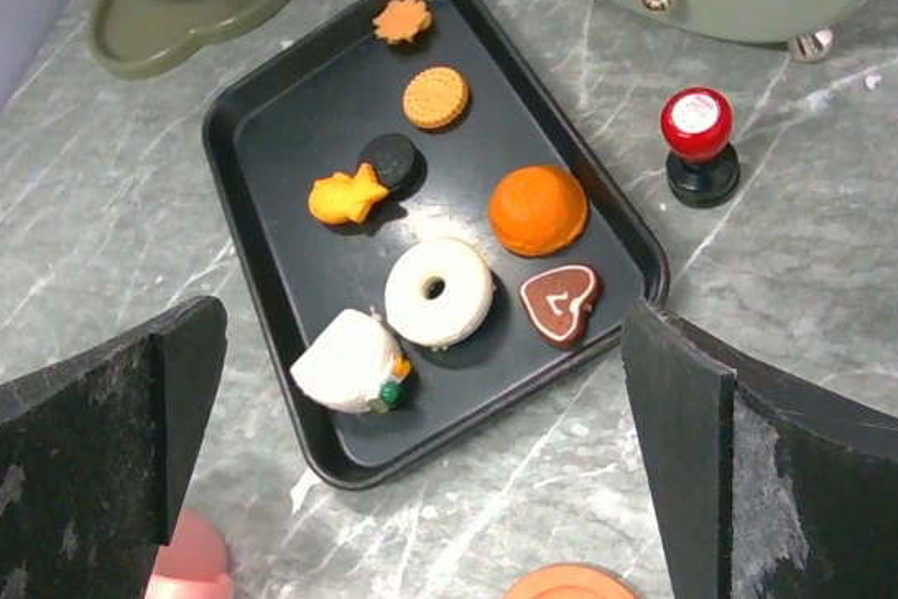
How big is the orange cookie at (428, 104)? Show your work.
Real size ≈ 4.8 cm
Opposite edges: (411, 122), (459, 74)
Size in pixels = √((459 − 411)² + (122 − 74)²) = 68 px
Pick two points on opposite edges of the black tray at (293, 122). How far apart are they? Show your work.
Real size ≈ 24.0 cm
Opposite edges: (260, 321), (568, 119)
Size in pixels = √((568 − 260)² + (321 − 119)²) = 368 px
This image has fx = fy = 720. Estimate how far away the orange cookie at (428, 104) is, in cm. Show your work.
Distance = focal length × real size / size in pixels = 720 × 4.8 / 68 = 50.8 cm
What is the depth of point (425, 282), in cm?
44.1
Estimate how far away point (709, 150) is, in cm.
37.0
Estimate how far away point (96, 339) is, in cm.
55.2
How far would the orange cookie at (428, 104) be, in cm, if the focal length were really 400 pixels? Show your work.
Distance = focal length × real size / size in pixels = 400 × 4.8 / 68 = 28.2 cm
